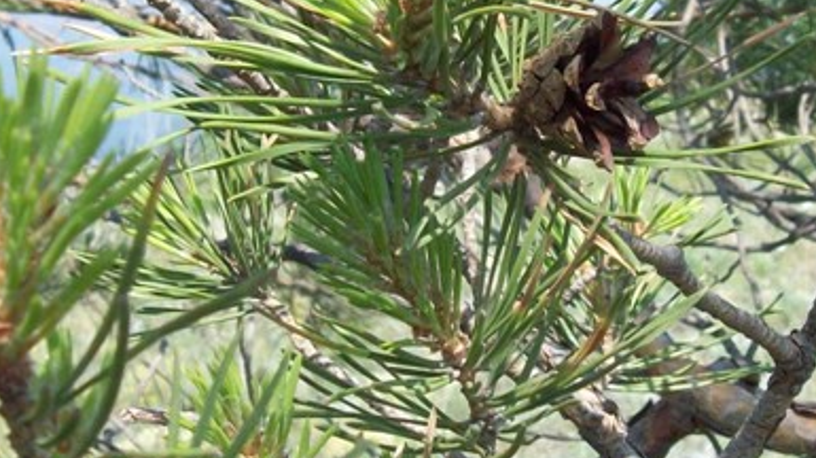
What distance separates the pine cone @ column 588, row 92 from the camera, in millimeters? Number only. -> 669
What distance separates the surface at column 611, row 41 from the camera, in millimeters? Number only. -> 667
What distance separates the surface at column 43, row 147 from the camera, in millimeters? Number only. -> 536
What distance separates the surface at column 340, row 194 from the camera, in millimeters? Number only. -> 724
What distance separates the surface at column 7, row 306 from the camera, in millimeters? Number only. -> 552
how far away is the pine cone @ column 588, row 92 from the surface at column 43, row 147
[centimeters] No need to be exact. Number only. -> 18
